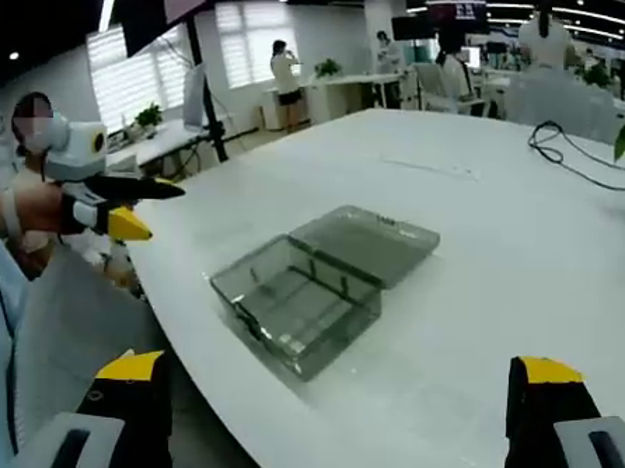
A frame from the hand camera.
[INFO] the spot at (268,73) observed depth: 4.64m.
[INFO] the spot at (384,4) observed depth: 4.12m.
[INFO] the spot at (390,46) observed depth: 3.55m.
